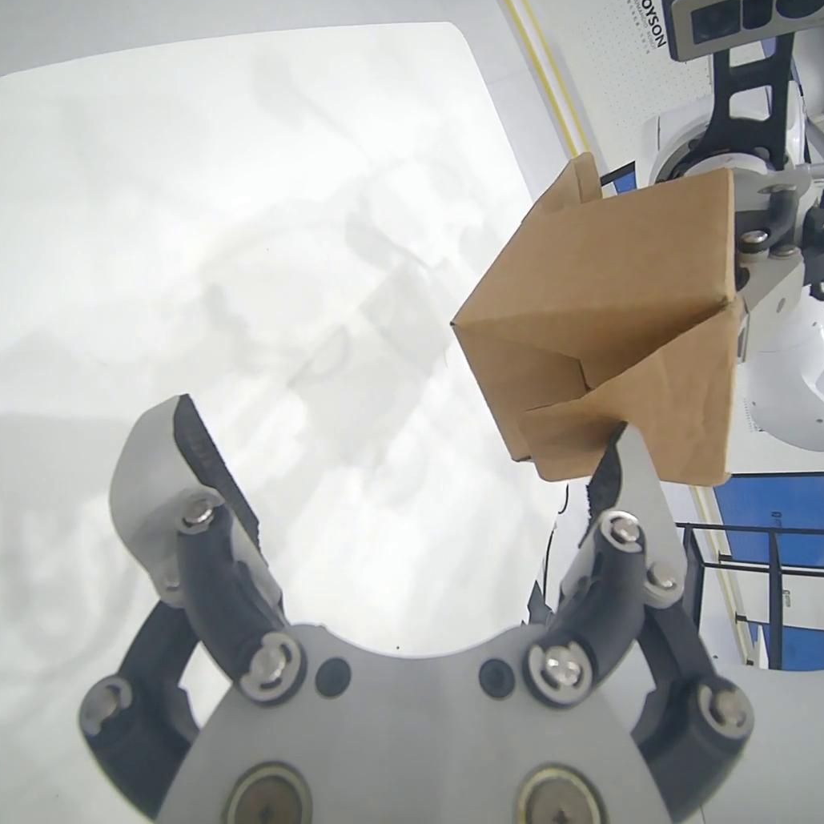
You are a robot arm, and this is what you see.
[INFO] the brown carton at (x=608, y=311) width across: 0.08 m
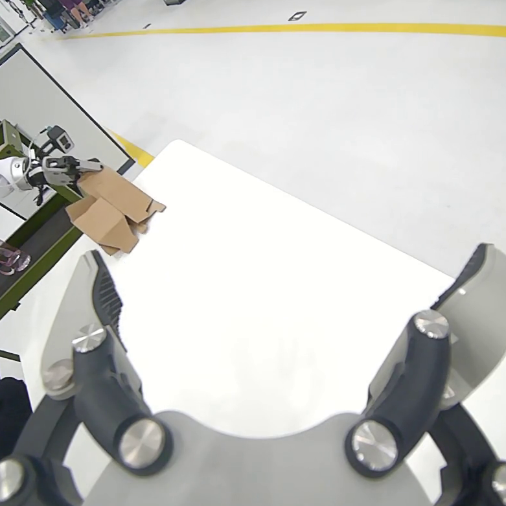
[INFO] the carton at (x=115, y=207) width across: 0.18 m
